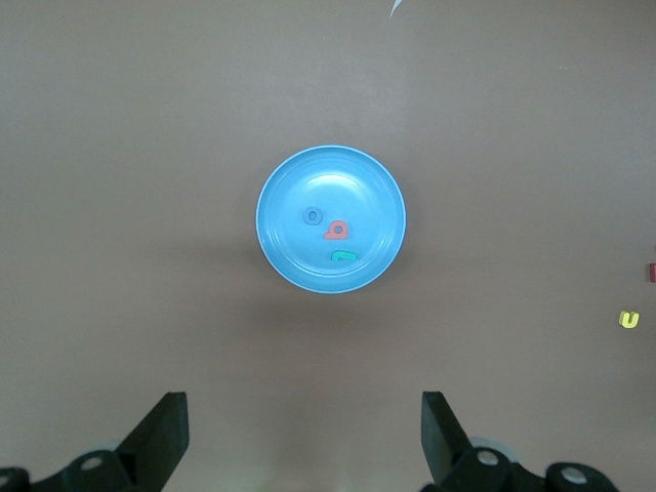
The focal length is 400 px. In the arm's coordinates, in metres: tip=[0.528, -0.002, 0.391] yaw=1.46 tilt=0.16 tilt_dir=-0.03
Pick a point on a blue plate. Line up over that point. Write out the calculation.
Blue plate: at (331, 209)
Where the gripper would land: (319, 226)
Offset right in the picture ≈ 0.017 m
Offset up in the picture ≈ 0.023 m
Picture right, in the arm's axes = (cos(yaw), sin(yaw)) = (cos(1.46), sin(1.46)) = (0.111, 0.994)
Picture up, in the arm's axes = (-sin(yaw), cos(yaw)) = (-0.994, 0.111)
Move = offset right × picture right + offset up × picture up = 0.017 × (0.111, 0.994) + 0.023 × (-0.994, 0.111) = (-0.021, 0.019) m
Target = tip + move = (0.528, -0.002) + (-0.021, 0.019) = (0.507, 0.017) m
Distance to move = √((-0.021)² + 0.019²) = 0.028 m
Lined up to begin with (within 0.02 m)? 0.028 ≥ 0.02, so no
